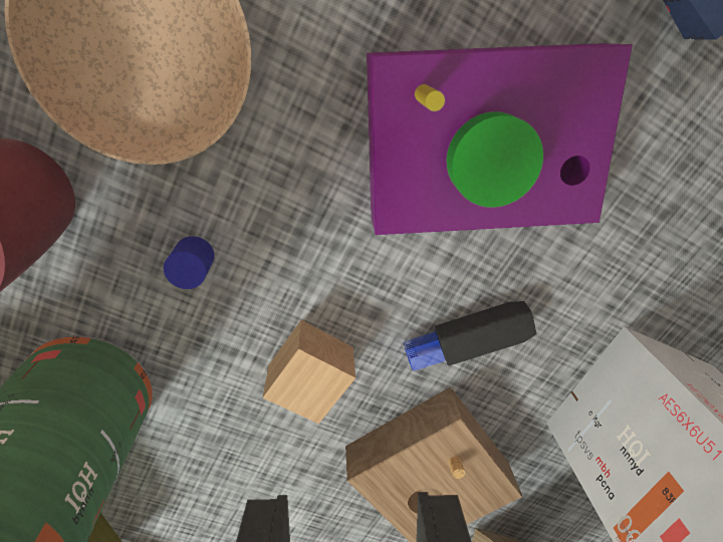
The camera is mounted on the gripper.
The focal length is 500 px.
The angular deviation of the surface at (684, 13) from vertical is 0°.
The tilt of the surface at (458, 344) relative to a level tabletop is 0°.
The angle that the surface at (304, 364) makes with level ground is 0°.
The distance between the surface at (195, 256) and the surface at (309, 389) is 0.070 meters.
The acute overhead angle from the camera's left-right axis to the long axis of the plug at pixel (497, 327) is 19°.
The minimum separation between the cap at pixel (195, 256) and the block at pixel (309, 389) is 0.043 meters.
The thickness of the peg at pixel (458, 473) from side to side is 0.006 meters.
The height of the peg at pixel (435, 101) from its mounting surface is 0.019 meters.
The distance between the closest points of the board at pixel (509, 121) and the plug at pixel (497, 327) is 0.041 meters.
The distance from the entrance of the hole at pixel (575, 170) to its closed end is 0.012 meters.
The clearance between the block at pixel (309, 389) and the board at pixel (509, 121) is 0.054 meters.
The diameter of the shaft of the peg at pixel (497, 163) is 0.030 meters.
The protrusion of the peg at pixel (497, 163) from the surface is 0.009 meters.
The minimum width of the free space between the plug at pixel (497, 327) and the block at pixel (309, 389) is 0.022 meters.
